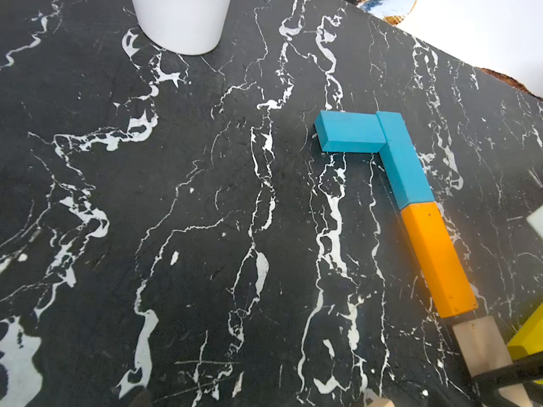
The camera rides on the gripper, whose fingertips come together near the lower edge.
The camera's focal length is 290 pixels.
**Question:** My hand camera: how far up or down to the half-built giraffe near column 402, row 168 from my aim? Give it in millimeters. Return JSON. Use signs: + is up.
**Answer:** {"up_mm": 28}

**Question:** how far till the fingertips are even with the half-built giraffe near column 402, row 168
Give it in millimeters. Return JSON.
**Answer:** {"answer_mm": 180}

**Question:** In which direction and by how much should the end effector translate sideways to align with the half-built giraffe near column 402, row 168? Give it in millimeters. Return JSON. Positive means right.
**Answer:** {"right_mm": 96}

